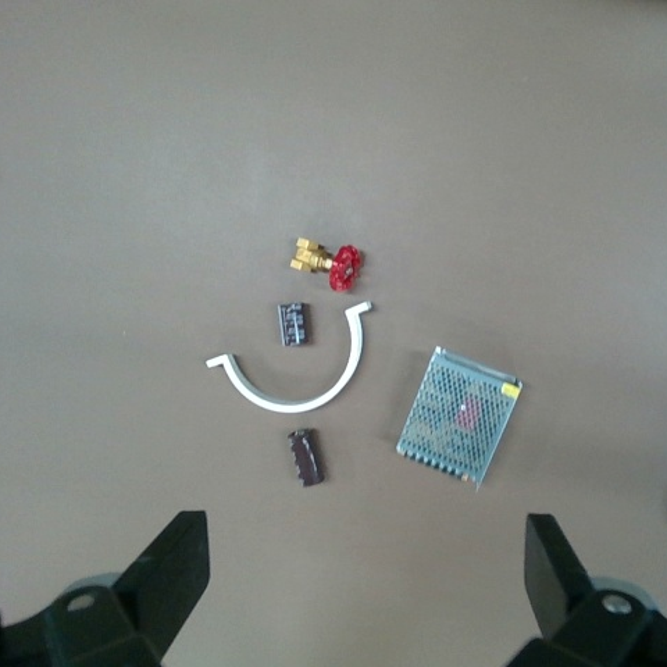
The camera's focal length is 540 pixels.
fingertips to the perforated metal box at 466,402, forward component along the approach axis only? Approx. 411 mm.
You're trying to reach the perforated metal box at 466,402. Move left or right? Right, judging by the image.
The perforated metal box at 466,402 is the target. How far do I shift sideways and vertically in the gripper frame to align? It's 80 mm right and 41 mm down.
